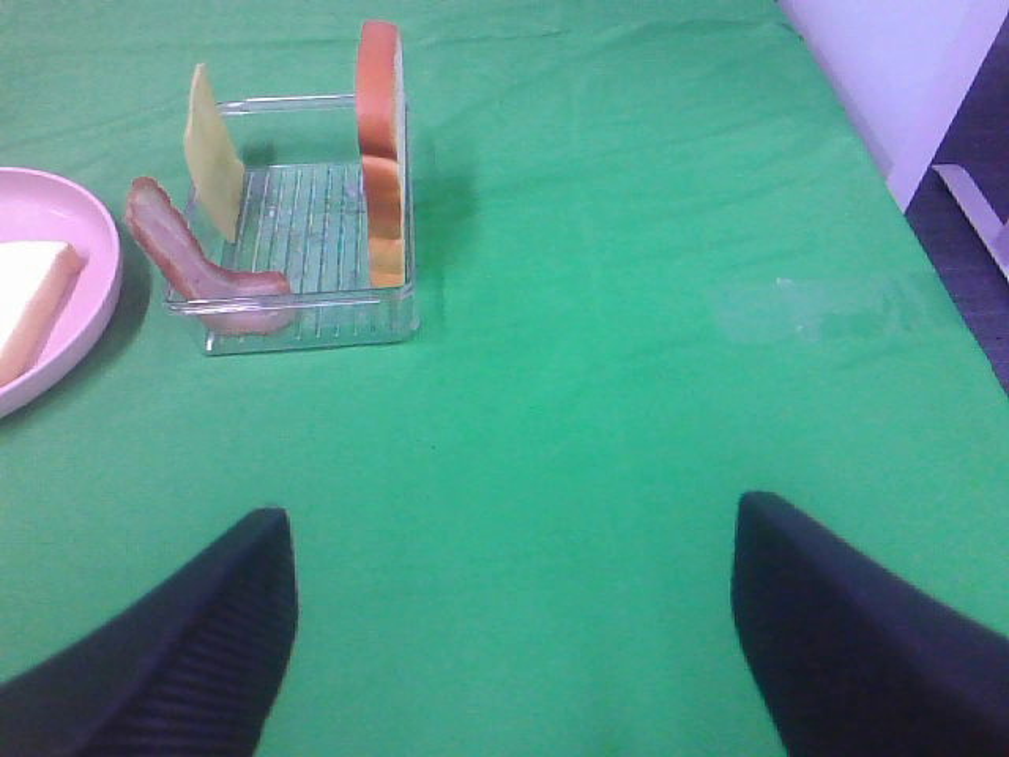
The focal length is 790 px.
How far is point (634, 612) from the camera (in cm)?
36.1
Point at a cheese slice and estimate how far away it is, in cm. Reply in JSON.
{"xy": [215, 164], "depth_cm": 50.5}
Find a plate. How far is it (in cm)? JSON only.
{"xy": [43, 205], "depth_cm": 51.5}
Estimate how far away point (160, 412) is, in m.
0.430
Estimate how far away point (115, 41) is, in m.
0.670
